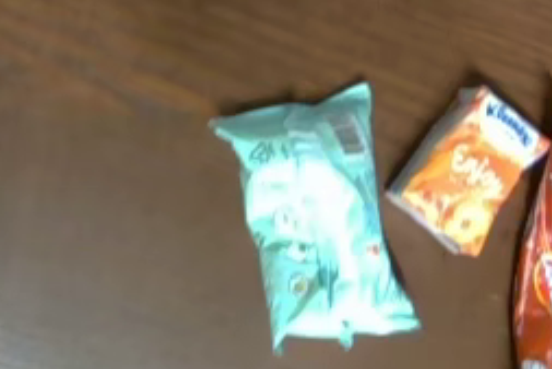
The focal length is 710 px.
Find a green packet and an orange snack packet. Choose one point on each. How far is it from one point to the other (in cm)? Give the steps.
Green packet: pixel (302, 145), depth ≈ 34.4 cm
Orange snack packet: pixel (485, 145), depth ≈ 35.3 cm
Gap in the image plane ≈ 9.2 cm
Depth gap = 35.3 - 34.4 = 0.9 cm
Total distance = √(gap in the image plane² + depth gap²) = √(9.2² + 0.9²) = 9.2 cm
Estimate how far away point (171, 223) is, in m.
0.359
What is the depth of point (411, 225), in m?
0.381
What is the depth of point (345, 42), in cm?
38.1
